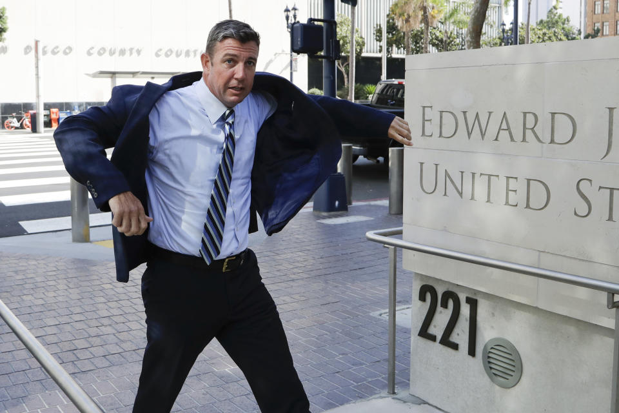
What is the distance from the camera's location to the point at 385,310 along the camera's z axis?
6.09m

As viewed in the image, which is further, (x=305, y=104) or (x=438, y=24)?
(x=438, y=24)

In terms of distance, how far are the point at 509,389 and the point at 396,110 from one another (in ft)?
41.8

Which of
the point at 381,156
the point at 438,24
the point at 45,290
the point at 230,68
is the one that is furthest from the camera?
the point at 438,24

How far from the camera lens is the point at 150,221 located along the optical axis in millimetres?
2561

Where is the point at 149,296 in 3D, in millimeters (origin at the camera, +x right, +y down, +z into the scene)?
(-616, 346, 2885)

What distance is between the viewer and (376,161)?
18.5 meters

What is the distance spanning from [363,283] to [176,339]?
168 inches

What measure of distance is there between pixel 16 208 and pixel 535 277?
9757mm

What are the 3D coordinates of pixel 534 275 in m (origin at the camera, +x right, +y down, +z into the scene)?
(0.98, 0.30, 3.29)

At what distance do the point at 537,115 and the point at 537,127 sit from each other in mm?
53

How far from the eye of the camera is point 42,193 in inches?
512

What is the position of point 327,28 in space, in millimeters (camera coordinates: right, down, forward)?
(262, -2530, 10695)

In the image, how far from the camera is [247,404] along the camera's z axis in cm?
427

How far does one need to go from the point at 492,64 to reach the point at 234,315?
5.80 ft

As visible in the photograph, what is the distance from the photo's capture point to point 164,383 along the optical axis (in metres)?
2.82

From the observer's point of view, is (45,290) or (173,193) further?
(45,290)

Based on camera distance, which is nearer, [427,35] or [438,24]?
[427,35]

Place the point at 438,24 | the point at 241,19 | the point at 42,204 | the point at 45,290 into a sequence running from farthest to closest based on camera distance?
1. the point at 438,24
2. the point at 241,19
3. the point at 42,204
4. the point at 45,290

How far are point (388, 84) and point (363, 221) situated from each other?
312 inches

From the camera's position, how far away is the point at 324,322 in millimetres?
5781

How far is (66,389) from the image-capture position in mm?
2074

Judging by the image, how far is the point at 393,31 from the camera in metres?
64.0
